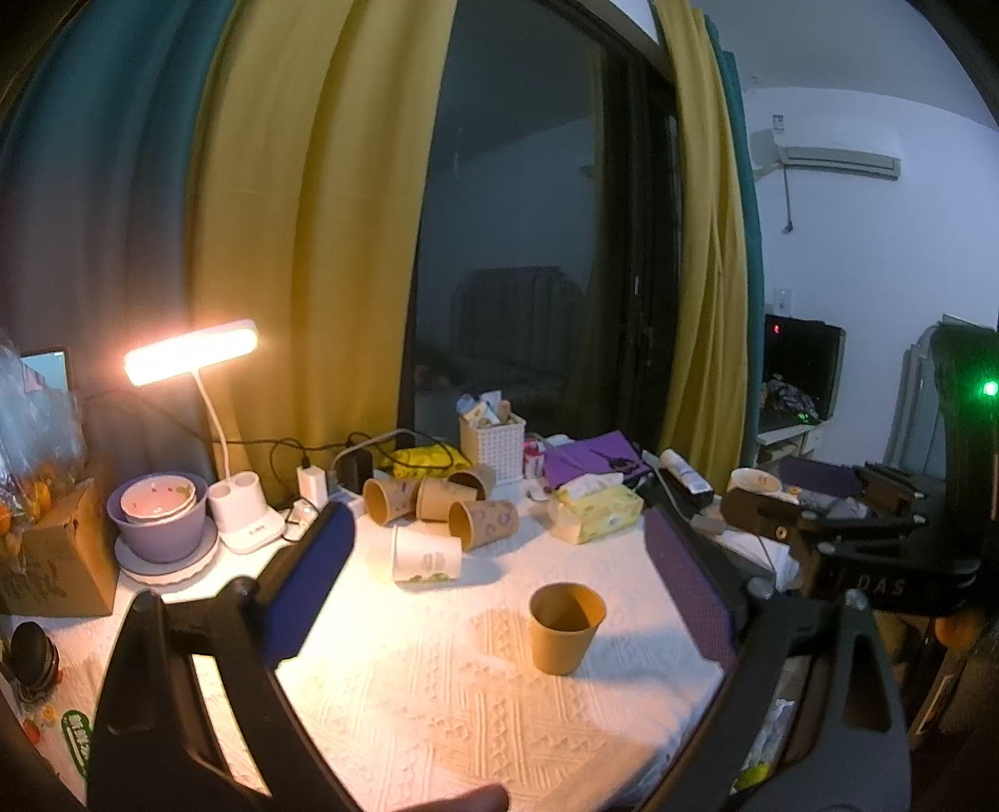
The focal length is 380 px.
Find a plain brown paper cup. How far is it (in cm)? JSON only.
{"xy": [390, 500], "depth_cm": 53.1}
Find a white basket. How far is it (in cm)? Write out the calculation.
Pixel: (497, 446)
Endpoints: (462, 451), (522, 448)
Apparent size = √((522 - 462)² + (451 - 448)²) = 60 px
Actual size ≈ 11.2 cm
Distance = focal length × actual size / apparent size = 380 × 11.2 / 60 = 70.9 cm
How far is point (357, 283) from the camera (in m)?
0.52
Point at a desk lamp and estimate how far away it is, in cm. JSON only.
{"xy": [248, 523], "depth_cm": 45.6}
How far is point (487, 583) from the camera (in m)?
0.44
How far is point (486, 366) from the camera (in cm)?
97.5
